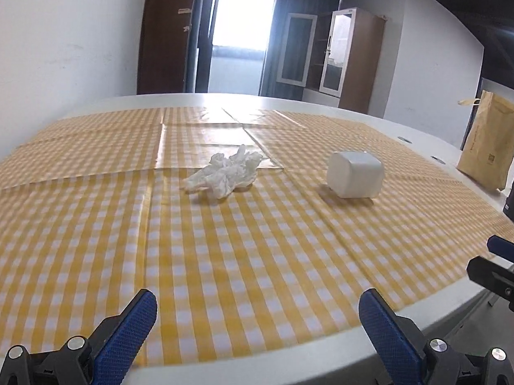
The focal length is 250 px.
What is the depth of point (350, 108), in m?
2.36
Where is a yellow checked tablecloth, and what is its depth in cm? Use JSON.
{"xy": [213, 247], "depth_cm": 21.6}
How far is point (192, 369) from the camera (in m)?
0.12
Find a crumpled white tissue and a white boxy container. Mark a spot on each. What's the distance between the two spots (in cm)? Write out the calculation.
Crumpled white tissue: at (224, 173), depth ≈ 28.5 cm
White boxy container: at (354, 174), depth ≈ 29.9 cm
Offset in the image plane ≈ 16.1 cm
Depth offset = 29.9 − 28.5 = 1.4 cm
Straight-line distance = √(offset in the image plane² + depth offset²) = √(16.1² + 1.4²) = 16.2 cm
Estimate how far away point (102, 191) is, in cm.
26.5
